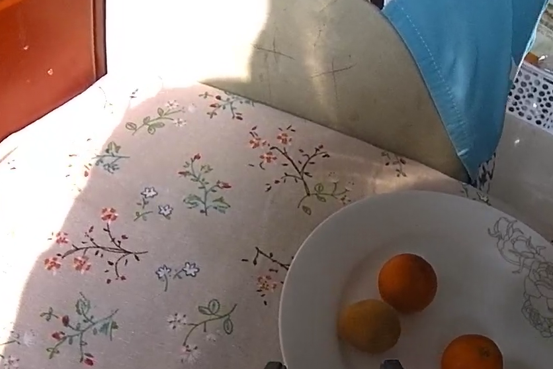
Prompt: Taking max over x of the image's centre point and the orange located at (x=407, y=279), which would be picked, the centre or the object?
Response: the object

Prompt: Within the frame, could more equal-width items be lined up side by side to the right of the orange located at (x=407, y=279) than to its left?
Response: no

